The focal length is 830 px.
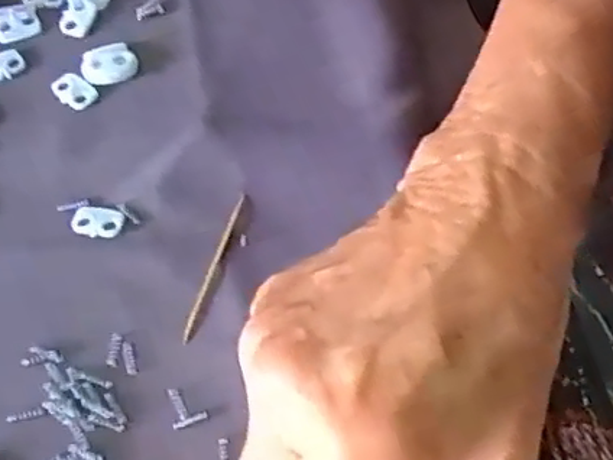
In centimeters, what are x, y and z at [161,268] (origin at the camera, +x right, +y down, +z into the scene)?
(-5.3, 1.4, 30.3)

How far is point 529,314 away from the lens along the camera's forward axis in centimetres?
18.8

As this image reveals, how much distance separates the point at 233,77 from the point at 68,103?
0.07 metres

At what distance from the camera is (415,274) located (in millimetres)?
191

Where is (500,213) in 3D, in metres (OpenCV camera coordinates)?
(0.046, -0.004, 0.194)

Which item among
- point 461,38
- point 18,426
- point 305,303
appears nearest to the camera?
point 305,303

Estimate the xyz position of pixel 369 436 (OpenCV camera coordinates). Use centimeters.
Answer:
(1.3, 4.3, 17.2)

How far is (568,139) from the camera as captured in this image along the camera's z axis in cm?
21.0

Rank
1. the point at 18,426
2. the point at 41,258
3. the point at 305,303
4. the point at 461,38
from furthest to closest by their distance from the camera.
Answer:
the point at 461,38, the point at 41,258, the point at 18,426, the point at 305,303

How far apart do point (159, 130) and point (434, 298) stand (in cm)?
17.0

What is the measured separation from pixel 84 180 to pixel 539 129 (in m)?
0.18

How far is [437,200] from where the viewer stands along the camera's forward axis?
206mm

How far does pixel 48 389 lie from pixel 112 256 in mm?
53

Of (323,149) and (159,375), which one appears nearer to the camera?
(159,375)

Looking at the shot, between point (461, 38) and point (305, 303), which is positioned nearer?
point (305, 303)

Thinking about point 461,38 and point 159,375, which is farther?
point 461,38

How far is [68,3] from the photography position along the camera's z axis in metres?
0.36

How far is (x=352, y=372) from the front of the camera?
0.18m

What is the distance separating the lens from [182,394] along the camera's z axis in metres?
0.28

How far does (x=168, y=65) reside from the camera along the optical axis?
13.50 inches

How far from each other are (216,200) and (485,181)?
0.450 feet

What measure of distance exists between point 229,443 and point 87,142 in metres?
0.13

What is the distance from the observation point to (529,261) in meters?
0.19
